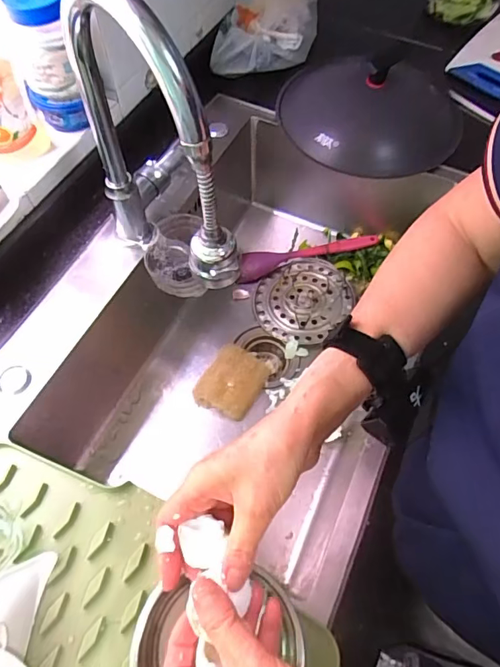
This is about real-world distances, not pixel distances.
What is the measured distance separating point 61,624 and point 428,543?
1.059 feet

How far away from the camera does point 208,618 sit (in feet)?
1.045

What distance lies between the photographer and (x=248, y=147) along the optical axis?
2.736 feet

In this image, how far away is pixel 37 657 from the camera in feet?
1.390

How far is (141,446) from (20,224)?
0.347 m

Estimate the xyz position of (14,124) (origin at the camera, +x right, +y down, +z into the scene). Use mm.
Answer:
(-277, -247, 562)

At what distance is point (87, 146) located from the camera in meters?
0.624

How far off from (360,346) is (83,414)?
0.518 m

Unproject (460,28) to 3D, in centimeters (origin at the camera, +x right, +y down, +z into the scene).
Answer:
(39.1, -56.8, 86.5)

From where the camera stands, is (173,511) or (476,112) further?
(476,112)

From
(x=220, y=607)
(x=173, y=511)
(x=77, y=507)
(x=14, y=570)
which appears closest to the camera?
(x=220, y=607)

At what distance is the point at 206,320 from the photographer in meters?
0.823

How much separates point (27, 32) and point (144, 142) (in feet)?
0.668

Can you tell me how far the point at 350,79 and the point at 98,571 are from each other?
0.723m

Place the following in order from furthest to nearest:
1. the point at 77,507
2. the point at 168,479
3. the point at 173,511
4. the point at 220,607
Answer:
the point at 168,479 → the point at 77,507 → the point at 173,511 → the point at 220,607

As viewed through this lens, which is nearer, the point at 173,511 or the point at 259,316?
the point at 173,511

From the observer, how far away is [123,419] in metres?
0.731

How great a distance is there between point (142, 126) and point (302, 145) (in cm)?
24.0

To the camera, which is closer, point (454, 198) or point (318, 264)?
point (454, 198)

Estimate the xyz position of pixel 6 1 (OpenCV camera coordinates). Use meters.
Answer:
(-0.267, -0.365, 0.519)

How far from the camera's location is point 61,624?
0.435 m

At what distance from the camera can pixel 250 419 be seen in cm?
73.5

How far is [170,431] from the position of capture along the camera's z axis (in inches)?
28.92
